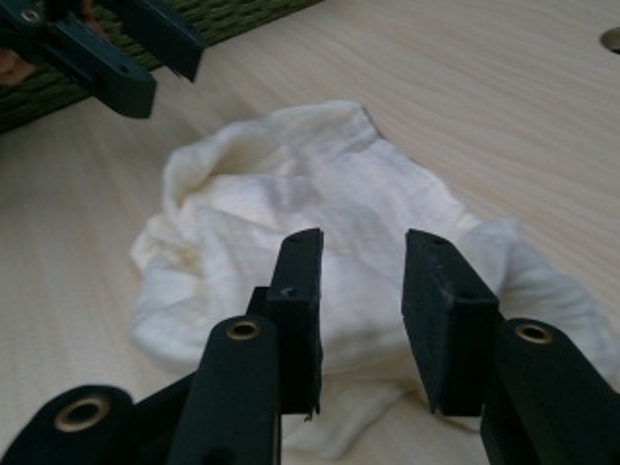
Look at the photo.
Camera distance of the point at (382, 390)?
=> 16.3cm
how far away is the point at (469, 37) from the camera in this shot
=> 32.8cm
Checking: how far is the point at (307, 367) from my camera right now?
=> 7.3cm
What's the depth to the point at (438, 37)?
=> 33.4cm
Checking: how far is the point at (551, 51) from my camera right now?
=> 30.0cm
